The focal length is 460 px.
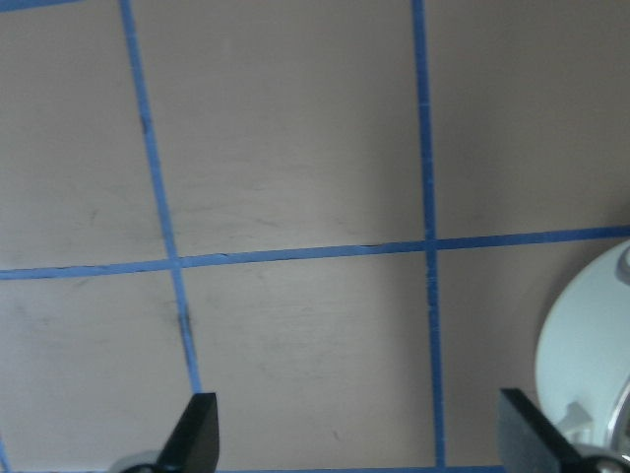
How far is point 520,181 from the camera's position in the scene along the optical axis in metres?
0.382

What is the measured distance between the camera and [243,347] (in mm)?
435

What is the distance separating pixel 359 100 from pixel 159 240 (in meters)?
0.216

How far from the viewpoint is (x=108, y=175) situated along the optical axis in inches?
15.80

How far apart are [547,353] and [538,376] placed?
24 millimetres

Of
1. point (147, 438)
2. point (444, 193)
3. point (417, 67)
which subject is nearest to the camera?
point (417, 67)

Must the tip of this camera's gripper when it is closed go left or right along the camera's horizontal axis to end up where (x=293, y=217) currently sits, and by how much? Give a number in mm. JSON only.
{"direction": "left", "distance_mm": 34}

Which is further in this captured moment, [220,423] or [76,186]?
[220,423]

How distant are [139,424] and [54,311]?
14.1 centimetres

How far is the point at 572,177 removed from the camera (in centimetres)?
37.9

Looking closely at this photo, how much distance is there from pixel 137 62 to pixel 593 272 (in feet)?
1.367

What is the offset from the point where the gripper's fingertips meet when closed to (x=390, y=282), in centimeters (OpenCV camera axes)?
(5.2, -1.6, 25.0)

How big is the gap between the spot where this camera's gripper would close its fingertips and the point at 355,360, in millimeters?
279

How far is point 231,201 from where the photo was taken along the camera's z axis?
1.315 feet

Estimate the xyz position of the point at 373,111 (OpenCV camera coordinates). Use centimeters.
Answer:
(4.5, -10.2, 37.5)

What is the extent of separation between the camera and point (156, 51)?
372 mm

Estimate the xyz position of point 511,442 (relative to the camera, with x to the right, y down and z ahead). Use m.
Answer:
(0.056, 0.061, 0.133)

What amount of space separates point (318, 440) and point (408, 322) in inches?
6.09

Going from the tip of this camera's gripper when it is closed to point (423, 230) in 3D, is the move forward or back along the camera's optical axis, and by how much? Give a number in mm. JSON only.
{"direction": "forward", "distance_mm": 237}

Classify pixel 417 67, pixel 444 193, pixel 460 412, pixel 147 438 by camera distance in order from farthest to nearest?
pixel 147 438
pixel 460 412
pixel 444 193
pixel 417 67

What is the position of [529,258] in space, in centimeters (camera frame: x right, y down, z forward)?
(18.3, 2.0, 39.7)

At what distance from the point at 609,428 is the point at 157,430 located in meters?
0.412

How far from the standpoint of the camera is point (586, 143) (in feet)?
1.220

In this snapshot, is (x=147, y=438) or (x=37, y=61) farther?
(x=147, y=438)

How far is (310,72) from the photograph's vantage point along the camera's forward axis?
37.0 centimetres

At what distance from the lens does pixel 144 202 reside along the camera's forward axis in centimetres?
40.5

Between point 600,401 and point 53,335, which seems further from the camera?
point 53,335
